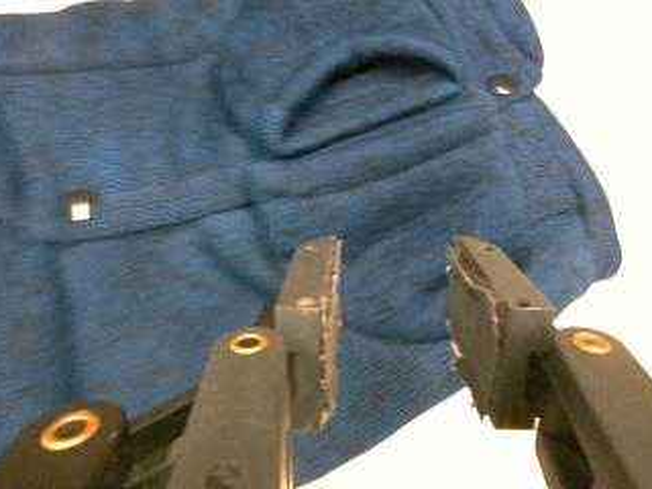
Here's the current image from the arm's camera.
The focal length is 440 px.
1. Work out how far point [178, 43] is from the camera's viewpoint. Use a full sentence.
Relative to the camera, point [178, 43] sits at a depth of 0.186 m.
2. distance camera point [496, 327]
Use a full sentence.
Point [496, 327] has a depth from the camera of 0.071 m.
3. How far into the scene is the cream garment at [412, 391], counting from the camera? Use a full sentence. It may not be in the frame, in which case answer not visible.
not visible
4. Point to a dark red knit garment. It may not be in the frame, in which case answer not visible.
not visible
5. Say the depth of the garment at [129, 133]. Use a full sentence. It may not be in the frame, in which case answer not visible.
The garment at [129, 133] sits 0.175 m from the camera.
